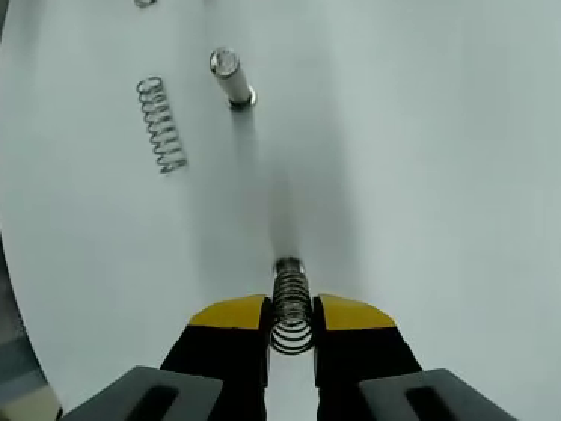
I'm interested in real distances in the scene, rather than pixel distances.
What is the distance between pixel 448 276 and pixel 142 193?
18.4cm

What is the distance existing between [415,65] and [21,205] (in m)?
0.27

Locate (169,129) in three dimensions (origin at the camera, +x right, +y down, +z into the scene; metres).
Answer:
(-0.061, -0.043, 0.163)

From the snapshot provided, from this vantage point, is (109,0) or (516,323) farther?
(516,323)

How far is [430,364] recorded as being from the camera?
0.581ft

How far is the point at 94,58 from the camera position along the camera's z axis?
15.9 centimetres

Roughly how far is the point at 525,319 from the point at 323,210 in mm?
181

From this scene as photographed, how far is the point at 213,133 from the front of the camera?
0.16 metres

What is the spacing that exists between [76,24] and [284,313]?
21.6 centimetres

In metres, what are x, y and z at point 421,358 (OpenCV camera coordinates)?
(0.089, 0.098, 0.177)

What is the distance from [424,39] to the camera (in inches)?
6.29

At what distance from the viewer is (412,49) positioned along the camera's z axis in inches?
6.31

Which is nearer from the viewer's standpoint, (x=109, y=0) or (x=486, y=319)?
(x=109, y=0)

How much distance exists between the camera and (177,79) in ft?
0.53

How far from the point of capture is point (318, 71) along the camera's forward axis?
0.529ft

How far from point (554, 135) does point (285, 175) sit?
0.20 m

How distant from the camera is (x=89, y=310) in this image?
17.2cm

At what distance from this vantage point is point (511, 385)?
7.19 inches

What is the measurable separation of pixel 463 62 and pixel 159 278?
0.736 feet

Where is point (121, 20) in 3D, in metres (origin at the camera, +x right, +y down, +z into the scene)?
(-0.101, -0.115, 0.157)
